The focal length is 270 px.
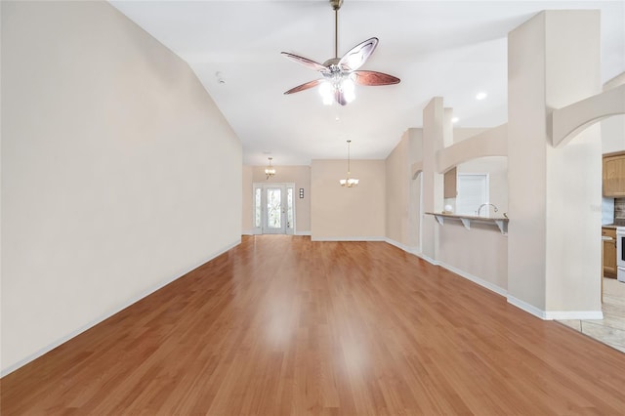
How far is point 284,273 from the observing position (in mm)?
4777

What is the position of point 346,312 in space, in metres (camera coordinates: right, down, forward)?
(0.37, 1.17, 2.99)

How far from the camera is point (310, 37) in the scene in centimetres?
369

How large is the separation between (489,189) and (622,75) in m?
3.47

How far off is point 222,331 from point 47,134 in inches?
87.9

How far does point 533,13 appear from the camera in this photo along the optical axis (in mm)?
3002

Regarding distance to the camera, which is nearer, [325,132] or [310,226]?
[325,132]

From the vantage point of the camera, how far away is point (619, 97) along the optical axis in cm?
221

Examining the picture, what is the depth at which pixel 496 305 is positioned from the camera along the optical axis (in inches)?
126

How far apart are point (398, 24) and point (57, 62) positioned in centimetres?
362

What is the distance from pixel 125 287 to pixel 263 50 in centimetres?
369

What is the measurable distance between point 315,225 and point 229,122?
177 inches

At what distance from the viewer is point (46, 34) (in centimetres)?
220

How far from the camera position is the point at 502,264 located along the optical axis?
143 inches

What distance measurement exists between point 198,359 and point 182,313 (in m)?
1.06

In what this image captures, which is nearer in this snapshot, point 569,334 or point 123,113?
point 569,334

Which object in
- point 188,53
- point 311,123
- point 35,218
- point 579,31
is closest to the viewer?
point 35,218

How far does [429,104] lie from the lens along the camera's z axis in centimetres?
568

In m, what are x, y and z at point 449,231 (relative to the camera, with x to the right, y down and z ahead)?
(2.56, 0.45, 5.02)

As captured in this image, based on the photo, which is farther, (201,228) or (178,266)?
(201,228)

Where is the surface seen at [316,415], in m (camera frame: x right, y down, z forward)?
(0.02, 1.16, 1.51)

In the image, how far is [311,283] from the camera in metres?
4.16

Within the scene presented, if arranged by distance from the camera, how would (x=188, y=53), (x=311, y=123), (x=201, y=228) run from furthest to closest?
(x=311, y=123) → (x=201, y=228) → (x=188, y=53)
